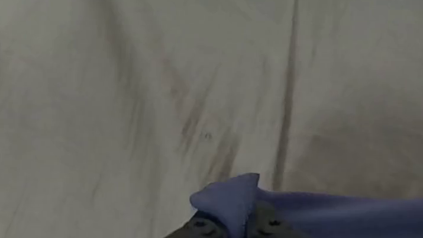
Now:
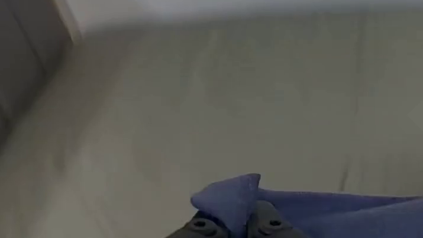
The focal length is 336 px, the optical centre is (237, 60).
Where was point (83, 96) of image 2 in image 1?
out of view
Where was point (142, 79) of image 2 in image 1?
out of view
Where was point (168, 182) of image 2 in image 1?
out of view
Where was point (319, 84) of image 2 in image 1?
out of view
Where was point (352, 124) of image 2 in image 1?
out of view
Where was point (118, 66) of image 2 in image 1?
out of view
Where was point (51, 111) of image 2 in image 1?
out of view
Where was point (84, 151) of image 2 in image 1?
out of view
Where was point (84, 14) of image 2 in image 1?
out of view
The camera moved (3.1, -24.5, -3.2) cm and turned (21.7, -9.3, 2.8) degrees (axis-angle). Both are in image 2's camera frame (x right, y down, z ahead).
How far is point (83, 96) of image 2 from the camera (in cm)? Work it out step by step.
Same point in image 1: out of view, so can't triangulate
Depth by eye ≈ 60.4 cm
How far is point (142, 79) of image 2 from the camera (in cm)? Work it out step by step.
Same point in image 1: out of view, so can't triangulate
Depth by eye ≈ 61.7 cm
